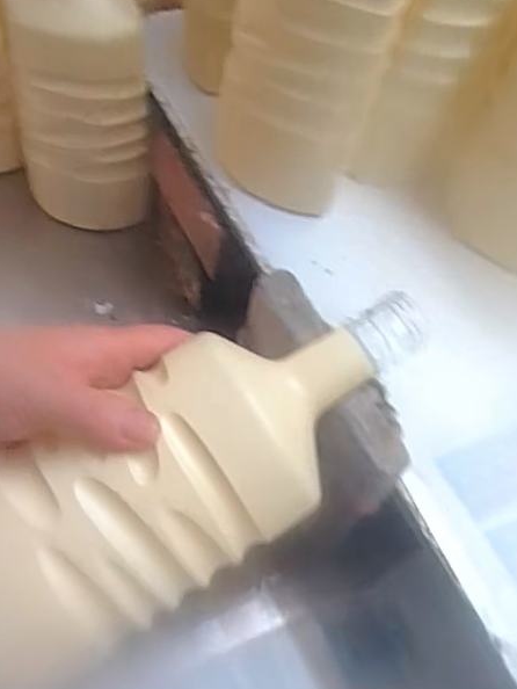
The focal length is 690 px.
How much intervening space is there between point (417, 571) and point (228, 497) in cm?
16.9

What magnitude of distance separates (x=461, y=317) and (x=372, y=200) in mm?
93

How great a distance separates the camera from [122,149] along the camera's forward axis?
49.1 centimetres

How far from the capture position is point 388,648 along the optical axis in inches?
15.99

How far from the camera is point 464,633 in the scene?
402 millimetres

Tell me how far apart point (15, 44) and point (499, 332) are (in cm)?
34.0

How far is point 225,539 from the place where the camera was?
0.30m

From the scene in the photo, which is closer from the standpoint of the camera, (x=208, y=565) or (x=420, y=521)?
(x=208, y=565)

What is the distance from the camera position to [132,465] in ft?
0.96

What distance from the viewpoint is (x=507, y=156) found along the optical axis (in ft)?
1.30

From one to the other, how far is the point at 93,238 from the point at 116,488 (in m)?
0.32

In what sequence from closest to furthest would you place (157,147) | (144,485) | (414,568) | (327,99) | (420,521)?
(144,485)
(420,521)
(327,99)
(414,568)
(157,147)

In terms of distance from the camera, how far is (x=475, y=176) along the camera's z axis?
0.41 meters

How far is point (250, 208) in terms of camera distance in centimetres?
42.7

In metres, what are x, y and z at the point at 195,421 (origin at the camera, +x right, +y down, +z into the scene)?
(-0.028, 0.034, 0.298)

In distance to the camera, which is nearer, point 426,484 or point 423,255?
point 426,484

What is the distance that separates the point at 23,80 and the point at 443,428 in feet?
1.11

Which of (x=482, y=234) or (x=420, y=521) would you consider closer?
(x=420, y=521)

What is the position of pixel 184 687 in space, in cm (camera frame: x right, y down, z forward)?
(-4.3, 19.3, 38.3)

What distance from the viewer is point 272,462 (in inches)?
11.82

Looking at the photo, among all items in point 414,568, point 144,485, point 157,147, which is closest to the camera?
point 144,485

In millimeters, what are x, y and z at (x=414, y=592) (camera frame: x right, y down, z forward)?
(89, 145, 412)

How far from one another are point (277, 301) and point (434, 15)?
0.17 metres
